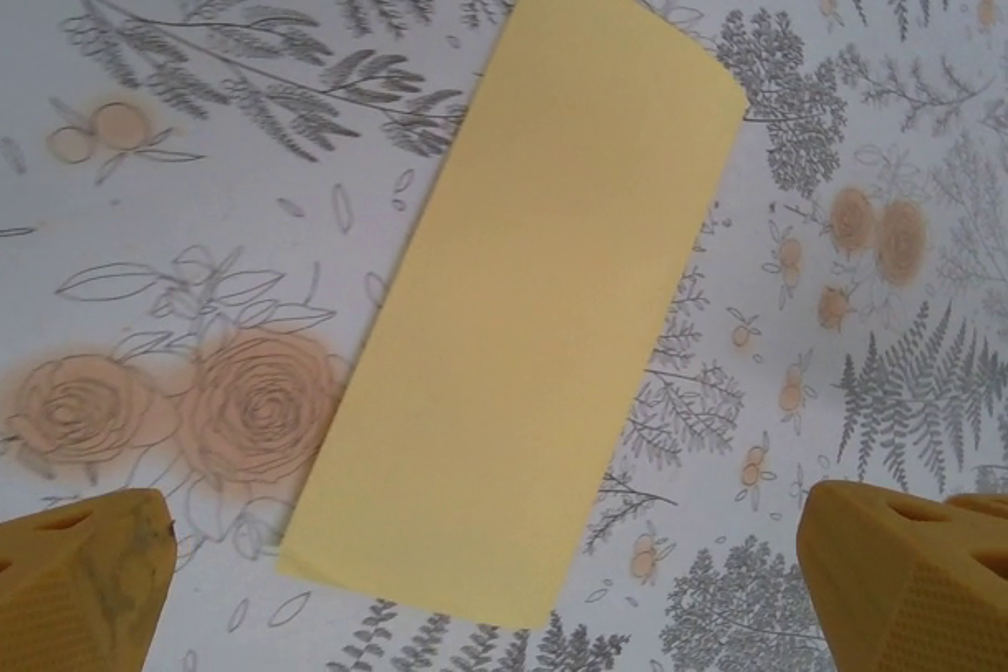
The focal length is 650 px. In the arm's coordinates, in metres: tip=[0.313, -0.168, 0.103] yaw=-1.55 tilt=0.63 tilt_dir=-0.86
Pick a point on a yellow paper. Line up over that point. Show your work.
Yellow paper: pixel (447, 502)
Where the gripper would land: (314, 389)
Error right in the picture ~ 0.040 m
Error up in the picture ~ -0.041 m
Picture right, in the arm's axes = (cos(yaw), sin(yaw)) = (cos(-1.55), sin(-1.55)) = (0.021, -1.000)
Picture up, in the arm's axes = (-sin(yaw), cos(yaw)) = (1.000, 0.021)
Move = error right * picture right + error up * picture up = 0.040 * (0.021, -1.000) + (-0.041) * (1.000, 0.021) = (-0.040, -0.041) m
New position = tip + move = (0.313, -0.168) + (-0.040, -0.041) = (0.273, -0.209) m
Length of the move = sqrt((-0.040)**2 + (-0.041)**2) = 0.057 m
Lined up before the move (within 0.02 m)? 0.057 >= 0.02, so no
